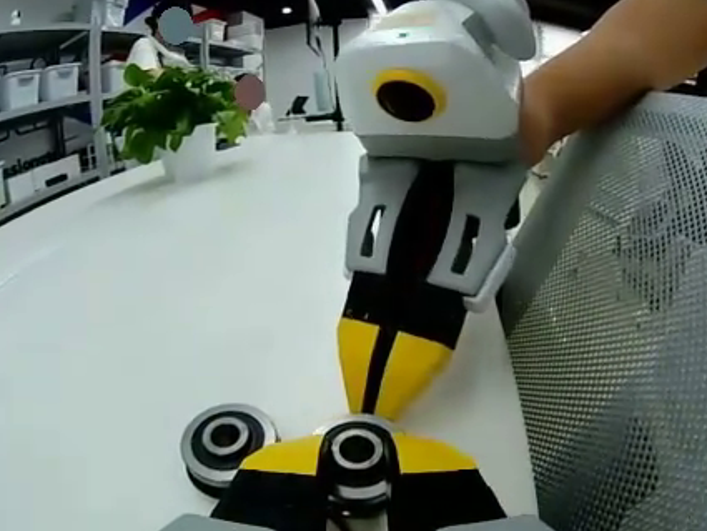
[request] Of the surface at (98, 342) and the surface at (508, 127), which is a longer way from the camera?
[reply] The surface at (98, 342) is farther.
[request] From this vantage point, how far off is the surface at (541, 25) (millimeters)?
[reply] It's roughly 4288 millimeters from the lens.
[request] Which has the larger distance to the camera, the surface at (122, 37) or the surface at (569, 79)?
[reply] Looks like the surface at (122, 37).
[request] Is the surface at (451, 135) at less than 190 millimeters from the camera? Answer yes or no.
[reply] Yes
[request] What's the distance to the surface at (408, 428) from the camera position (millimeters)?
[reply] Its depth is about 150 millimeters.
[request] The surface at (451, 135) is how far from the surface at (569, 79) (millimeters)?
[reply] ~154 millimeters
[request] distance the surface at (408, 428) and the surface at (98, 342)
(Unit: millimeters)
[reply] Somewhere around 224 millimeters.
